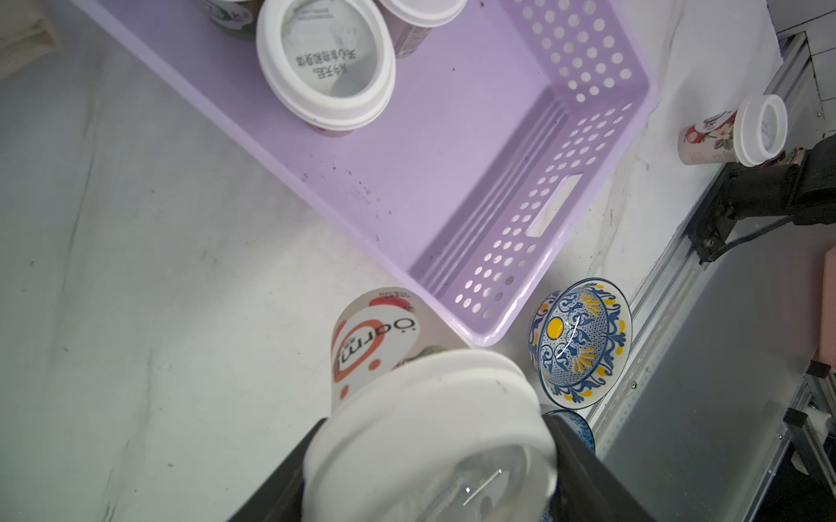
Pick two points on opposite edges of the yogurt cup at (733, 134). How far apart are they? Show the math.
Real span: about 6.8 cm
Opposite edges: (722, 111), (750, 166)
Span in pixels = sqrt((750 - 722)^2 + (166 - 111)^2) = 62 px
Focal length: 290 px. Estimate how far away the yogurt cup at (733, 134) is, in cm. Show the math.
Depth = focal length * real span / span in pixels = 290 * 6.8 / 62 = 31.8 cm
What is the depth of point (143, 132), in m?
0.19
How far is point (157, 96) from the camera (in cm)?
18.7
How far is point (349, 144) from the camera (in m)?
0.23
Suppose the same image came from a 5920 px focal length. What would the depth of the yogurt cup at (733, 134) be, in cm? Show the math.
Depth = focal length * real span / span in pixels = 5920 * 6.8 / 62 = 649.3 cm
